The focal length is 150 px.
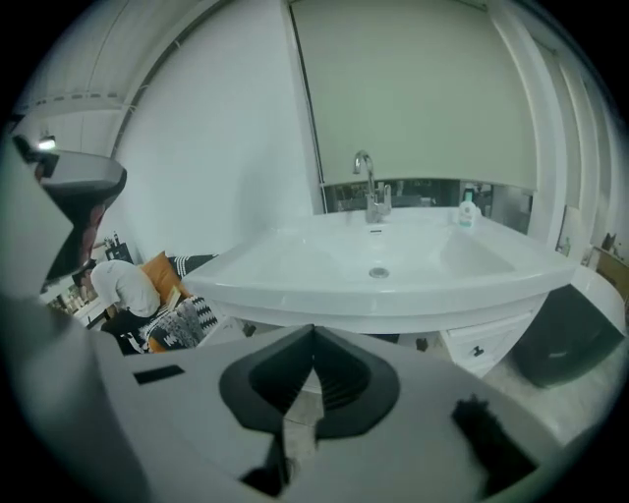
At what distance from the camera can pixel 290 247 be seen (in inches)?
21.32

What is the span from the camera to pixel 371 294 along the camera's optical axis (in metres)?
0.196

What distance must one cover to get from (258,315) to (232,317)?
133 millimetres

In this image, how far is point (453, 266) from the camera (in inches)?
14.49

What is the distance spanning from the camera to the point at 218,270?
38.4cm

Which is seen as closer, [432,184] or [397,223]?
[397,223]

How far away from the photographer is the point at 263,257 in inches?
18.47

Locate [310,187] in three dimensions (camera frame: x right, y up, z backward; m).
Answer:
(-0.032, 0.289, -0.628)

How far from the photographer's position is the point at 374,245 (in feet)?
1.646

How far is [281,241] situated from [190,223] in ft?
2.862

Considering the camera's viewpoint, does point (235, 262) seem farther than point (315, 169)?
No

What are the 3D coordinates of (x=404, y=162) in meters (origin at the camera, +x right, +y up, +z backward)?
(0.436, 0.447, -0.612)

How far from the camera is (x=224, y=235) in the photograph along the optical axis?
84.4 cm

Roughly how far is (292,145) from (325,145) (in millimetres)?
214

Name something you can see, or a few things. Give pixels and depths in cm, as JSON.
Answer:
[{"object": "sink", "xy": [394, 270], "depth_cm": 43.6}]

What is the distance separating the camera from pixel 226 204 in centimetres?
75.0

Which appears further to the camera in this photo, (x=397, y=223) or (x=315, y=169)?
(x=315, y=169)

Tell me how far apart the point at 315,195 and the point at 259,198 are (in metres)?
0.281
